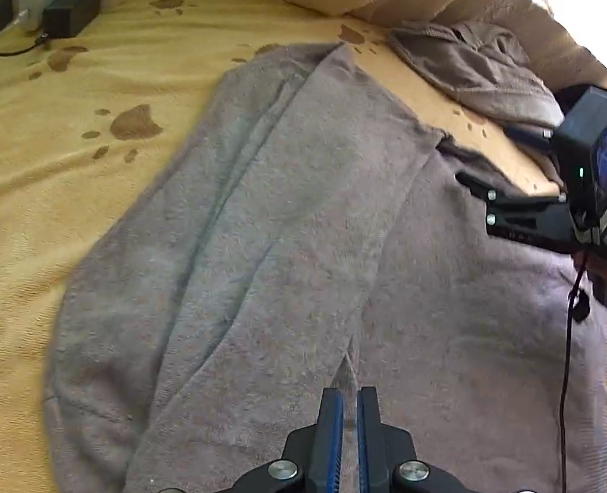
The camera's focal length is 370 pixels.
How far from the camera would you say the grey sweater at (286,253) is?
22.1 cm.
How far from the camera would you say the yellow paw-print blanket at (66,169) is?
21.7 cm.
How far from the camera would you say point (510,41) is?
43.8 cm.
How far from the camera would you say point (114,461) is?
14.3 cm.
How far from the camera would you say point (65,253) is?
19.3 cm.
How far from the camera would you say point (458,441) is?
20.6 cm.
